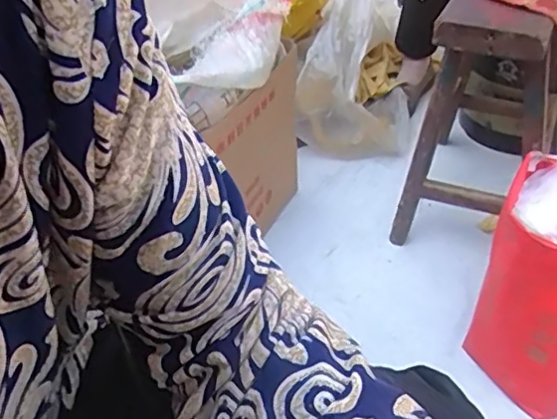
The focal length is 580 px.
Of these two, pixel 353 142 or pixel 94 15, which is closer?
pixel 94 15

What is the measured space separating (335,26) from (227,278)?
0.970m

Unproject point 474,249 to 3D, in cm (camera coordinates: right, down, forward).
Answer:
(34.1, 6.9, 99.7)

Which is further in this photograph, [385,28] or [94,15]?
[385,28]

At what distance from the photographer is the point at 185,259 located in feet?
0.887

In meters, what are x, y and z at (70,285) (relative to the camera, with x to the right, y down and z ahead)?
(-0.096, 0.035, 0.276)

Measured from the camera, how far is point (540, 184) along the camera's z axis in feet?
2.403

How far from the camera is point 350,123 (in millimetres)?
1152

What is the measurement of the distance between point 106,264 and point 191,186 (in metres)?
0.052

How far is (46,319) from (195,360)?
0.077m

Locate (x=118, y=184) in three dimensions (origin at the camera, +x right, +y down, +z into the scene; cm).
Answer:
(-6.3, -1.0, 23.3)

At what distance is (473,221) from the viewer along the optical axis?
3.439 ft

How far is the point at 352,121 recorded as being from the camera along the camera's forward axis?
1146 millimetres

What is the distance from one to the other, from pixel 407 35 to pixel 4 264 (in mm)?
1158

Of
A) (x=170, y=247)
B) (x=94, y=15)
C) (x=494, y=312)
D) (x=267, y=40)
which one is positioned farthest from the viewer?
(x=267, y=40)

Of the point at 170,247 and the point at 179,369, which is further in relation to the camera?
the point at 179,369

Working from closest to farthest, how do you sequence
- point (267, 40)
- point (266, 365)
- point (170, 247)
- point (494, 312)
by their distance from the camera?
point (170, 247)
point (266, 365)
point (494, 312)
point (267, 40)

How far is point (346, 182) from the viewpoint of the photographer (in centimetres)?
117.9

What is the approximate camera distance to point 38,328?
0.874 feet

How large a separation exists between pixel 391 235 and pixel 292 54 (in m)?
0.362

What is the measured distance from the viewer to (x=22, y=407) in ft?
0.972

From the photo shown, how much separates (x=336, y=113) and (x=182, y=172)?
3.060 ft

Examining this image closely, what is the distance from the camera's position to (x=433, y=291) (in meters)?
0.954
